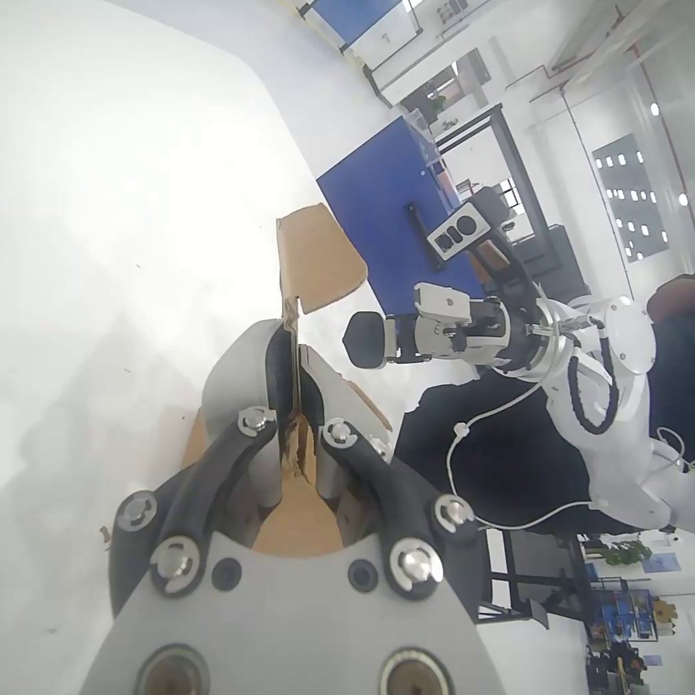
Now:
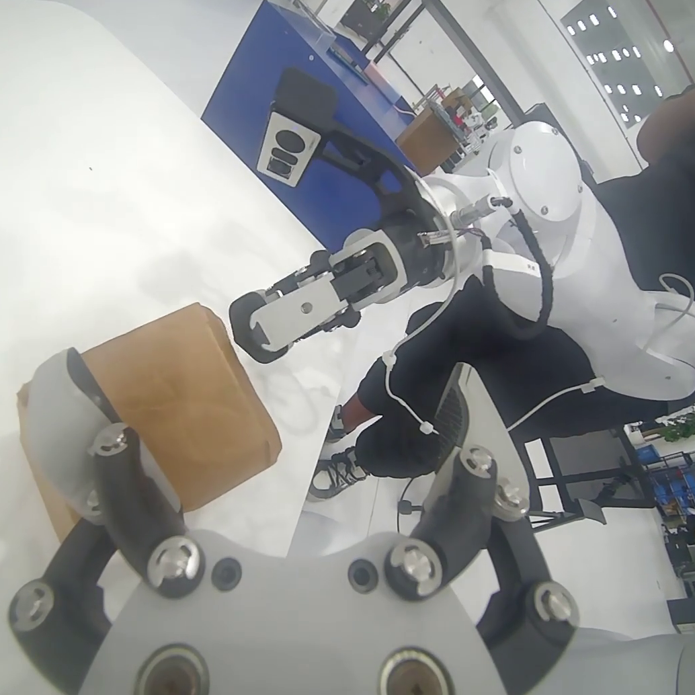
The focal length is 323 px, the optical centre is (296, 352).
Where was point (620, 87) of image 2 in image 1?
[630, 224]
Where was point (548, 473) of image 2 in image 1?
[503, 568]
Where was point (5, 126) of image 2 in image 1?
[207, 175]
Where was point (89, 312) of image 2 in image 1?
hidden
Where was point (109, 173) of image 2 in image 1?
[268, 235]
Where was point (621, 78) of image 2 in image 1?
[633, 216]
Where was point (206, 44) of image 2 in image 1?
[284, 90]
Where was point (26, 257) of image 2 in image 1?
[219, 301]
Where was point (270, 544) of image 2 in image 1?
hidden
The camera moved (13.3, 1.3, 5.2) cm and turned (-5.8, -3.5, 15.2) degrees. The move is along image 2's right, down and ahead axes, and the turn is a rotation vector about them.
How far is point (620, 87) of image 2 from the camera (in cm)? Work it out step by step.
In image 1: (630, 224)
Lens distortion: too large to triangulate
Depth ≈ 422.5 cm
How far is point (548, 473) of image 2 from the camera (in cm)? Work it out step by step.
In image 1: (503, 568)
Lens distortion: too large to triangulate
Depth ≈ 147.6 cm
